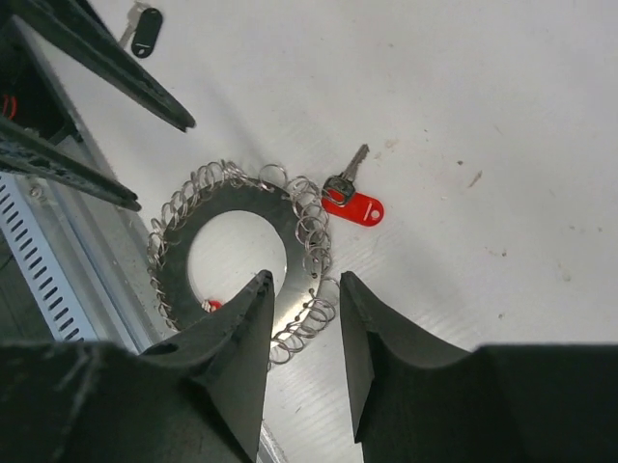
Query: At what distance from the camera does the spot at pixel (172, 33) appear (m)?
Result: 0.344 m
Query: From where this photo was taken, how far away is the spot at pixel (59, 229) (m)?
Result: 0.343 m
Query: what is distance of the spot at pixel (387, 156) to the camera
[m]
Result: 0.287 m
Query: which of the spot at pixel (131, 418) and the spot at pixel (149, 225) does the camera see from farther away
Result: the spot at pixel (149, 225)
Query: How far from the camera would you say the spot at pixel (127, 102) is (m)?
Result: 0.343 m
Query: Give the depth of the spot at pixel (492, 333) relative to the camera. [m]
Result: 0.256 m
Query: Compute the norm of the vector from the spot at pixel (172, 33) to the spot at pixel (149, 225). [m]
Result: 0.180 m
